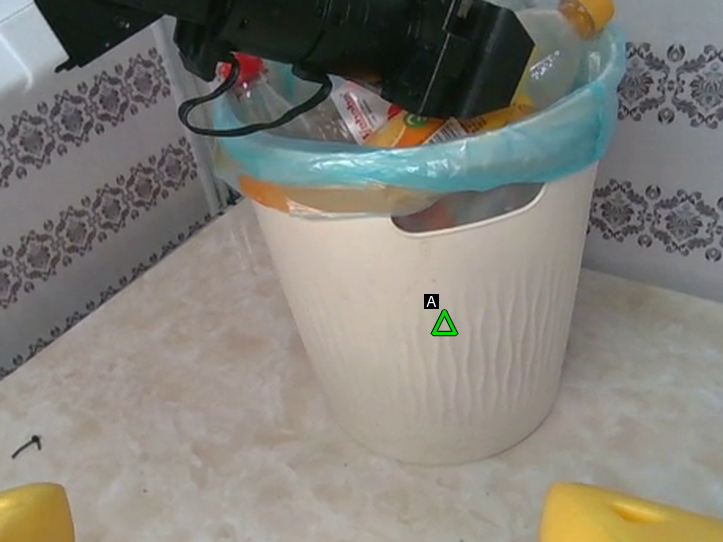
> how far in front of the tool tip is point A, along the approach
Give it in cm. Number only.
28.2
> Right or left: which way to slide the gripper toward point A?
right
